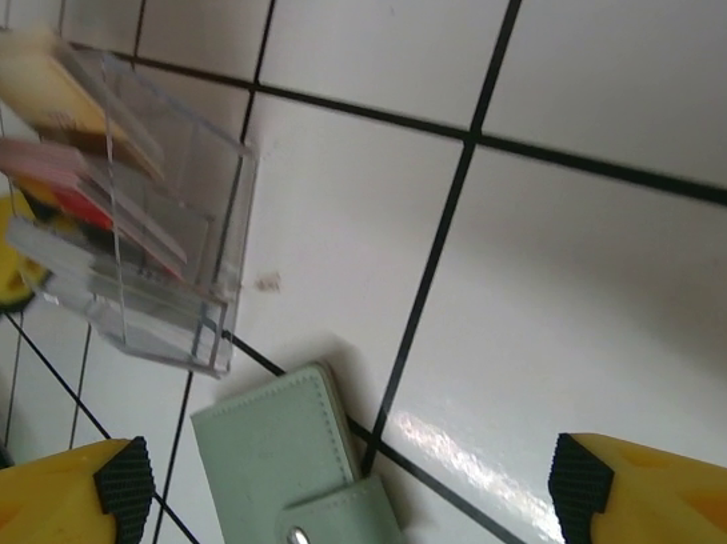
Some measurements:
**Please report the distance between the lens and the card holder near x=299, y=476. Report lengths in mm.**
about 178mm

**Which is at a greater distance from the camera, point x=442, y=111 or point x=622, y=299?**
point x=442, y=111

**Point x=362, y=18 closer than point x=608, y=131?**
nope

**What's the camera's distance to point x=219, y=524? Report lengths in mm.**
about 203mm

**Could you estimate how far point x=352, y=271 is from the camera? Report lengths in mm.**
about 177mm

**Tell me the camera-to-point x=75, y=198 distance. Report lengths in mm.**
about 190mm

